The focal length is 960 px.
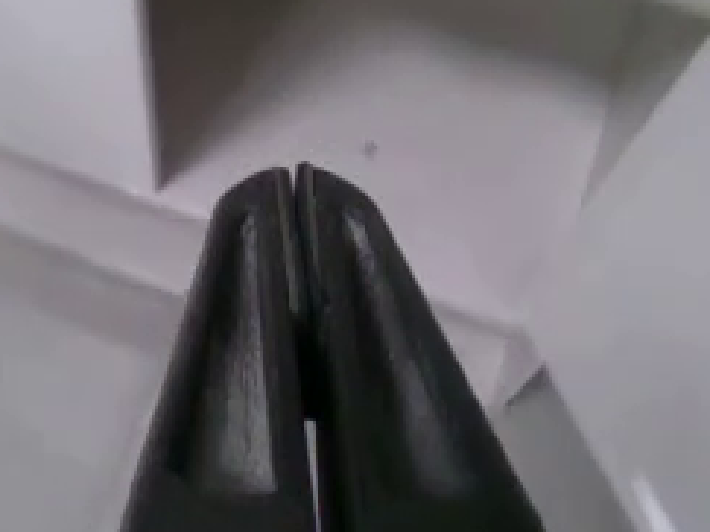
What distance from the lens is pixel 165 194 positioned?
2.294ft

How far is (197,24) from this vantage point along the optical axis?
766 millimetres

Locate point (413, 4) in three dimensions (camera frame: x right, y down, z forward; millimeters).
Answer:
(44, -214, 789)

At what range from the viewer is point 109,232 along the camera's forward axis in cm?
81.6

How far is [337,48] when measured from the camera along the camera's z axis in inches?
30.48

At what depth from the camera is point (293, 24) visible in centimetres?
78.0

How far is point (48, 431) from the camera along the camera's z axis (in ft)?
2.465

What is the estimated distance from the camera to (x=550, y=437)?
2.555 ft

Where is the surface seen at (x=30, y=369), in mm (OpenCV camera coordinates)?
(-273, 87, 771)

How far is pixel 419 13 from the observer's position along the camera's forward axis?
79.1 centimetres

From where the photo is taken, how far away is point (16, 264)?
79.4 cm
